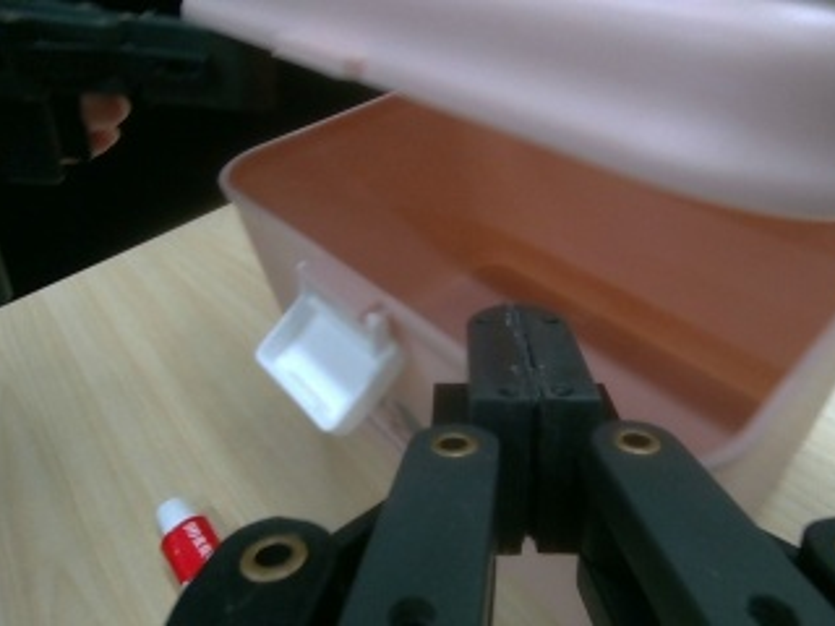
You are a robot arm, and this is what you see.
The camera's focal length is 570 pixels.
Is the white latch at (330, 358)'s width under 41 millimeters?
Yes.
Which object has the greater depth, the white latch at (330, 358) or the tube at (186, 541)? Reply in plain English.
Ranking the white latch at (330, 358) and the tube at (186, 541) by depth, the farther comes out as the tube.
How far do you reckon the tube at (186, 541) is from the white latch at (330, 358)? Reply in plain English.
Straight-line distance, the tube at (186, 541) to the white latch at (330, 358): 11.9 centimeters.
